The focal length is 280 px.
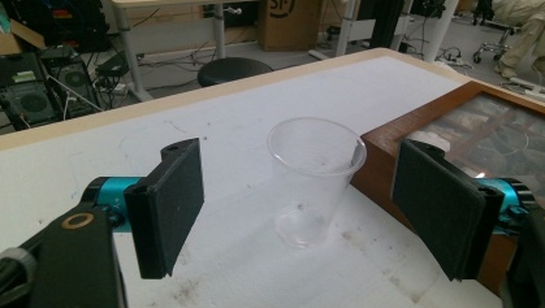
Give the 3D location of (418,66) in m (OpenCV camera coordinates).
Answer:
(0.337, -0.202, 0.648)

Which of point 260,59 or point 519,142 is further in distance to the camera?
point 260,59

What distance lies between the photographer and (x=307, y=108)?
1.425 feet

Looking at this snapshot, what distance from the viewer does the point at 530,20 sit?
271.1 cm

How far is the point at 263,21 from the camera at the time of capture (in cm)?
251.6

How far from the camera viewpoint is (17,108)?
1172 millimetres

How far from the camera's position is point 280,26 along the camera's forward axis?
99.16 inches

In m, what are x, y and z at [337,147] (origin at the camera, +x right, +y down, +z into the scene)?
(0.052, -0.005, 0.227)

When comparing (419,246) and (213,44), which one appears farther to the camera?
(213,44)

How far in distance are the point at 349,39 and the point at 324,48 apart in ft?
1.558

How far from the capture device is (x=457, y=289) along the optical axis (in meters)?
0.221

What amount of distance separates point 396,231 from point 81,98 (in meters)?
1.522

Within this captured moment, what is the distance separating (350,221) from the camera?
0.875 ft

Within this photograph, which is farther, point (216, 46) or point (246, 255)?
point (216, 46)

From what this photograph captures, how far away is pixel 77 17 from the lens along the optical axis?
7.088ft

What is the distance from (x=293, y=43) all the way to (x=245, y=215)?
2.642 meters

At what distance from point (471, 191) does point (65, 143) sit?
0.394 m

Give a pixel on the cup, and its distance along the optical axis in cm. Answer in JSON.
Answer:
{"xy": [316, 179], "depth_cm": 18.1}
